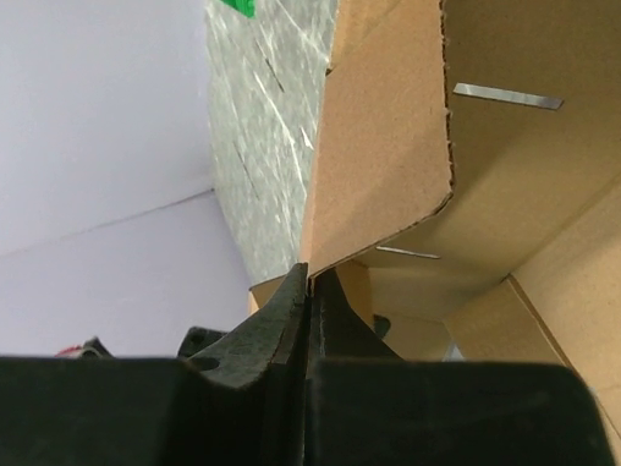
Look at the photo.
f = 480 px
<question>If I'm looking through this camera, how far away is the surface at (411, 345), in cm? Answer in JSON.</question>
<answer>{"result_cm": 28.8}</answer>
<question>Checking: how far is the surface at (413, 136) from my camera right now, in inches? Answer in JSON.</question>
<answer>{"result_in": 3.6}</answer>
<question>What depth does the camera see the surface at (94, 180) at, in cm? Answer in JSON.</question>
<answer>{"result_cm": 82.2}</answer>
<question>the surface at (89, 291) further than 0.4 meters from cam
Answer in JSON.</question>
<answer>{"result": true}</answer>
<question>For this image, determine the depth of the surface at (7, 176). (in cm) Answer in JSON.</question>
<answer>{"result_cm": 72.9}</answer>
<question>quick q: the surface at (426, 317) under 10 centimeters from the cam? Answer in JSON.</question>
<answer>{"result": false}</answer>
